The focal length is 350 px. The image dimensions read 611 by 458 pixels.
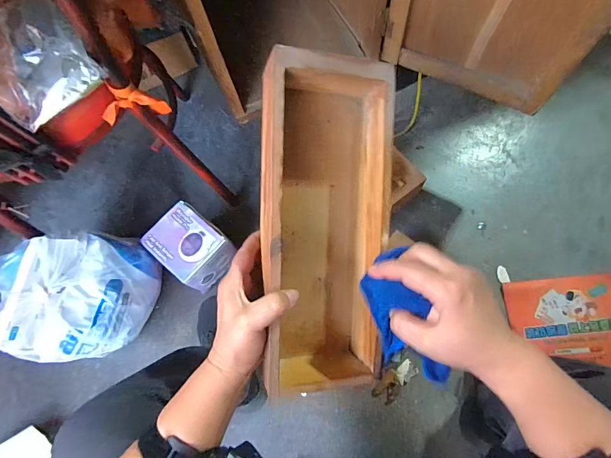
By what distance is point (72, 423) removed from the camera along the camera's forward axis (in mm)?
375

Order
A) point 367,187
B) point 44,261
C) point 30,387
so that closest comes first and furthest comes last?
1. point 367,187
2. point 44,261
3. point 30,387

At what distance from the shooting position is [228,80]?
63.9 centimetres

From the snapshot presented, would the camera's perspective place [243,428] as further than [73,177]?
No

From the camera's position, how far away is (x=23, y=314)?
610 mm

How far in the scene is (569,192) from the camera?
2.738 feet

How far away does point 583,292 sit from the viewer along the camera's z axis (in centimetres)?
75.1

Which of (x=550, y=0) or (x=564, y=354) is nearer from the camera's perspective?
(x=550, y=0)

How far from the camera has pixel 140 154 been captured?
36.44 inches

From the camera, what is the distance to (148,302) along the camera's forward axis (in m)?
0.76

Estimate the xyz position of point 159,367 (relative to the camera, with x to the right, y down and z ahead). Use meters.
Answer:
(-0.201, 0.192, 0.499)

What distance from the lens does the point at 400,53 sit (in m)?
0.74

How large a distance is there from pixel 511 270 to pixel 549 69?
1.410ft

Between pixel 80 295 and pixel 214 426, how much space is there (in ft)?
1.55

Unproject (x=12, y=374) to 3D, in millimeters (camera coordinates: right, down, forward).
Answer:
(-659, 329, 831)

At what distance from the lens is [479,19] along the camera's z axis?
60.4cm

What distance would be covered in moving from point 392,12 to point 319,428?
83.5 cm

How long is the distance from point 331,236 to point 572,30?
0.52 metres

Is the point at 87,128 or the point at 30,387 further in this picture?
the point at 30,387

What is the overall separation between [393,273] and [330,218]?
0.372 feet

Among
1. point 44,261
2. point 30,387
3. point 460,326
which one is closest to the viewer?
point 460,326

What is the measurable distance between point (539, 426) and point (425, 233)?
0.60m

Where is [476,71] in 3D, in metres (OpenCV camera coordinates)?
(0.346, -0.318, 0.695)
